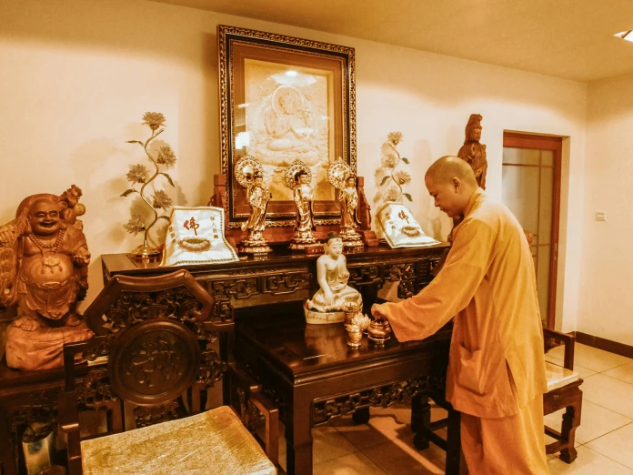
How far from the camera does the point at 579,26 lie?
297 centimetres

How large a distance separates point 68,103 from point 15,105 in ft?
0.77

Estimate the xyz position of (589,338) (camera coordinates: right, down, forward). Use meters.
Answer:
(2.76, 1.02, 4.63)

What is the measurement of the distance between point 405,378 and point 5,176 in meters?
2.17

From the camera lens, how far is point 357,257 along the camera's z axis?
2615mm

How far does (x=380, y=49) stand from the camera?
3.31 metres

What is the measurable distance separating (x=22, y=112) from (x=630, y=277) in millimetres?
4945

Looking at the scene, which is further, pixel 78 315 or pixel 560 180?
pixel 560 180

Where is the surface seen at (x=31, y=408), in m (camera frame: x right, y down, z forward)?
(-1.23, 0.73, 1.99)

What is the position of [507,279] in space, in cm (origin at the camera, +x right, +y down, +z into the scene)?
(80, 18, 193)

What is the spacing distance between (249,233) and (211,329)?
2.50 feet

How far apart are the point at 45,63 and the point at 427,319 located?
227cm

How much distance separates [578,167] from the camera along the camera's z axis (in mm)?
4609

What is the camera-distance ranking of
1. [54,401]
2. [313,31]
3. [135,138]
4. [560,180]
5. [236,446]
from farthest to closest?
[560,180] → [313,31] → [135,138] → [54,401] → [236,446]

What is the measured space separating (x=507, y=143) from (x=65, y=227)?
12.0ft

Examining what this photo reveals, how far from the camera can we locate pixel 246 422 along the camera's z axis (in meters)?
1.99

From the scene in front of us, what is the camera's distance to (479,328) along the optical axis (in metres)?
1.98

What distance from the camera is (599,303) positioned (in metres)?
4.56

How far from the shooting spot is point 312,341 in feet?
7.15

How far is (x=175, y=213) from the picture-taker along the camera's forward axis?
238 centimetres

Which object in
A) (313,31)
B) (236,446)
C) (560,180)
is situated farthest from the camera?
(560,180)

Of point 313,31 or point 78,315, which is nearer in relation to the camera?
point 78,315
